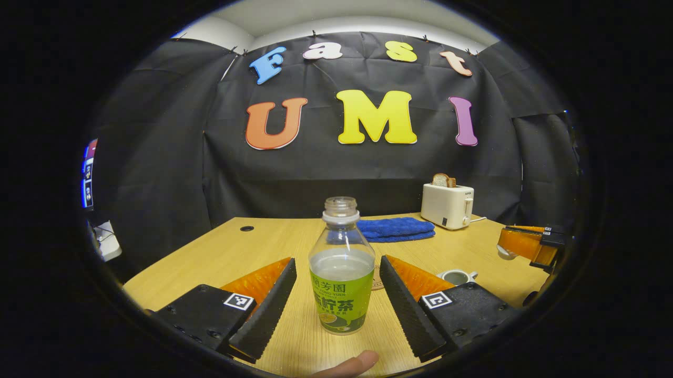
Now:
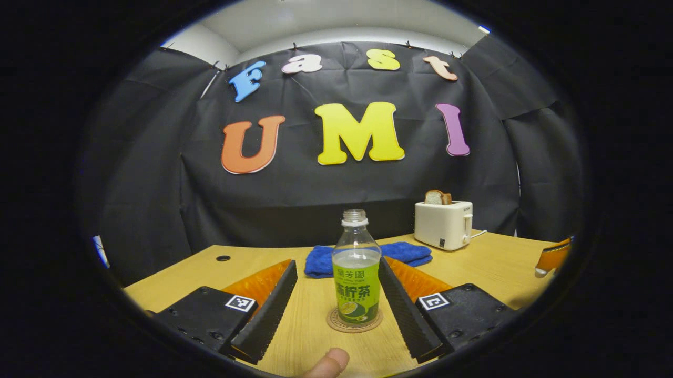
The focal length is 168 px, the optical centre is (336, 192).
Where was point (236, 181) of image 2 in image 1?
[260, 156]
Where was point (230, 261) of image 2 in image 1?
[253, 231]
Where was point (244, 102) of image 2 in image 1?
[267, 84]
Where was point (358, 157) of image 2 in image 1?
[375, 139]
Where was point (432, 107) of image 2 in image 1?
[446, 99]
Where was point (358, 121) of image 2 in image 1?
[377, 106]
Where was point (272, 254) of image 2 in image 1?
[292, 226]
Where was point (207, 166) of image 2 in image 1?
[231, 142]
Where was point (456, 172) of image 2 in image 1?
[463, 160]
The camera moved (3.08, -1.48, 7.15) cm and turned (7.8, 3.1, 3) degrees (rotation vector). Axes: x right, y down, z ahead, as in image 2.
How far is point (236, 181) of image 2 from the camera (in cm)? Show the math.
Match in image 1: (260, 156)
Lens distortion: too large to triangulate
Depth by eye ≈ 57.7 cm
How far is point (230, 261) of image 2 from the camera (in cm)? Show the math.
Match in image 1: (253, 231)
Lens distortion: too large to triangulate
Depth by eye ≈ 40.5 cm
